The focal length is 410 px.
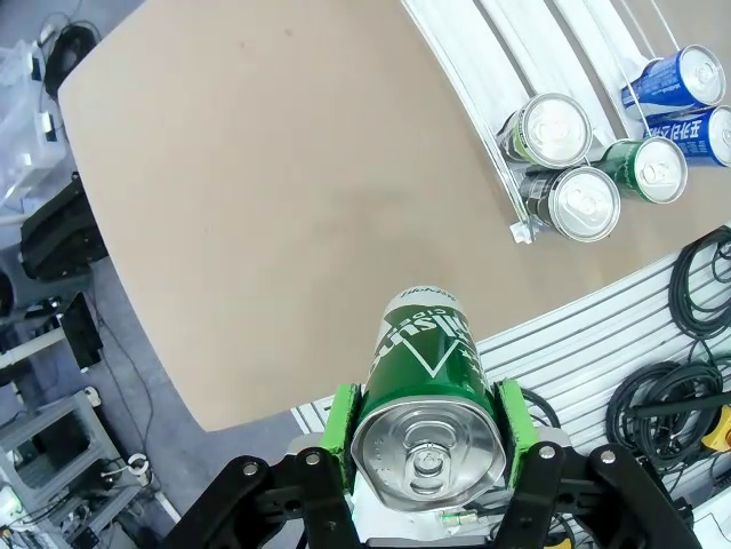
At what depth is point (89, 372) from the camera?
1.752 meters

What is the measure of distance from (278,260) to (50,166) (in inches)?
71.89

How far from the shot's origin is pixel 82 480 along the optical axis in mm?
1619

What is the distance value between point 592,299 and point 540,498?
0.562 meters

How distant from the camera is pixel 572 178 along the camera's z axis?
26.1 cm

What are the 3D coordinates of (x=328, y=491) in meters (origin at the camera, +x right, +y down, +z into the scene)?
(-0.009, 0.053, 0.094)

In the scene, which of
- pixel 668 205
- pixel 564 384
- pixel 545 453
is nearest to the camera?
pixel 545 453

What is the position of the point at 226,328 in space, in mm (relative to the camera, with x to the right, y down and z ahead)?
(-176, 62, 507)

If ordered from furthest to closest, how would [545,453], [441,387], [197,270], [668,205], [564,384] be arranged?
[564,384] → [197,270] → [668,205] → [441,387] → [545,453]

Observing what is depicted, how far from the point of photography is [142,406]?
1.726 metres

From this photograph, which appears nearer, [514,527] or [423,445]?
[514,527]

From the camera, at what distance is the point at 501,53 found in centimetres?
36.5

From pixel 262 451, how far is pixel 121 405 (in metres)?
0.787

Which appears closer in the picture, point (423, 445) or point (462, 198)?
point (423, 445)

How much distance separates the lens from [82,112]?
0.474m

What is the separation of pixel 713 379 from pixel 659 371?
11.8 centimetres

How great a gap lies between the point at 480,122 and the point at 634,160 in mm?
172

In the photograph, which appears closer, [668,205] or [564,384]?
[668,205]

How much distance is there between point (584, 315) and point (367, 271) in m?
0.353

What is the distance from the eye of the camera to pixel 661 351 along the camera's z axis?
0.551 metres

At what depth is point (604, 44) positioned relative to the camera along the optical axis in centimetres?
34.0

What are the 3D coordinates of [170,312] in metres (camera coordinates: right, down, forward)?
(-0.262, 0.044, 0.518)

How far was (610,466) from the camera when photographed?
8.7 centimetres
